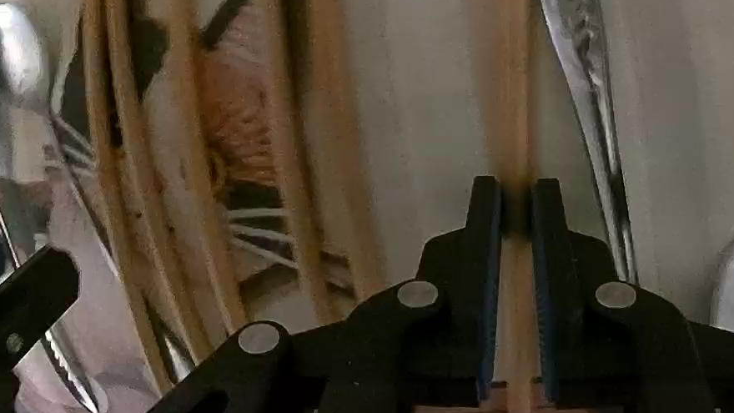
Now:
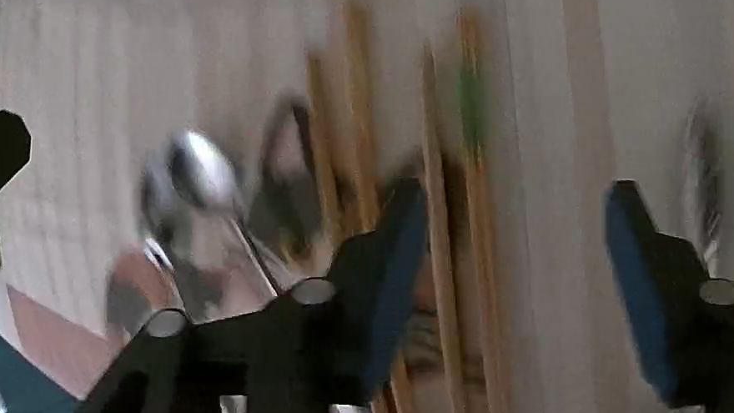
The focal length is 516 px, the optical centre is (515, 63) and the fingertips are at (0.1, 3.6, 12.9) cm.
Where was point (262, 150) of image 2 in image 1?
[79, 14]
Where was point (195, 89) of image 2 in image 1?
out of view
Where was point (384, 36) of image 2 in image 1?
out of view
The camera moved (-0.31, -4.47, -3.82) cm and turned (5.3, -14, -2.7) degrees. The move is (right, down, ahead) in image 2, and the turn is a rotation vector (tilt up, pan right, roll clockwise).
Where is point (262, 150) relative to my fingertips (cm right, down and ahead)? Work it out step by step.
Match in image 1: (79, 14)
Lens distortion: too large to triangulate
Depth by eye ≈ 19.0 cm
Right of the camera ≈ -10.3 cm
Down from the camera ≈ 3.6 cm
Offset = (right, down, depth) - fingertips = (-10.3, 3.6, 19.0) - (0.1, 3.6, 12.9) = (-10.4, 0.0, 6.1) cm
Between the fingers? no
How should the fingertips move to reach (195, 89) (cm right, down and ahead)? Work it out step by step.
Match in image 1: out of view, so can't triangulate
Depth by eye ≈ 20.4 cm
Right of the camera ≈ -14.7 cm
Down from the camera ≈ 1.2 cm
Offset = (right, down, depth) - fingertips = (-14.7, 1.2, 20.4) - (0.1, 3.6, 12.9) = (-14.8, -2.4, 7.5) cm
Between the fingers? no
